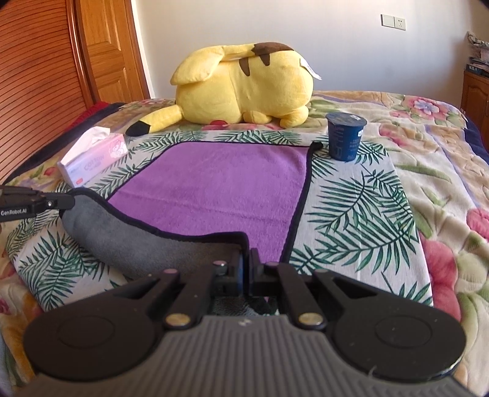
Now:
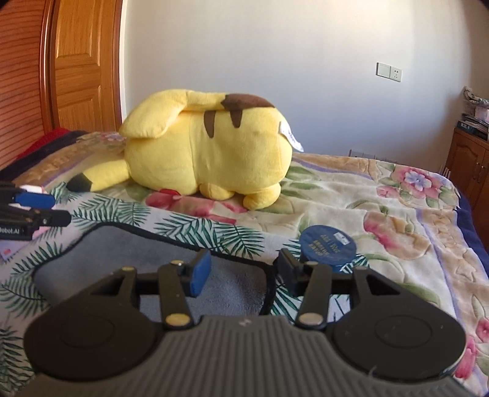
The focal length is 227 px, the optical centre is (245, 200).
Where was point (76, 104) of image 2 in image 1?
[105, 87]
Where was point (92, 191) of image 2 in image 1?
[151, 132]
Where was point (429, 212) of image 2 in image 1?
[437, 127]
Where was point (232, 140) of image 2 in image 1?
[265, 74]
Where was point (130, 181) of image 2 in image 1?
[183, 122]
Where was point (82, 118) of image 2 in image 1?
[112, 98]
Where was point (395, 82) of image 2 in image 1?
[401, 31]
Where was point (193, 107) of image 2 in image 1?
[229, 56]
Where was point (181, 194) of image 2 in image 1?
[228, 123]
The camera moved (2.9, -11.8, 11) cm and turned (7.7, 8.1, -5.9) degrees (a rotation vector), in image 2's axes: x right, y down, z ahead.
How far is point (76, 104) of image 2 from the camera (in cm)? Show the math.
Match in image 1: (105, 87)
Lens distortion: too large to triangulate
Estimated depth ≈ 110.8 cm
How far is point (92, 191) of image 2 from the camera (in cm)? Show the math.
Match in image 1: (151, 132)
Lens distortion: too large to triangulate
Estimated depth ≈ 42.6 cm
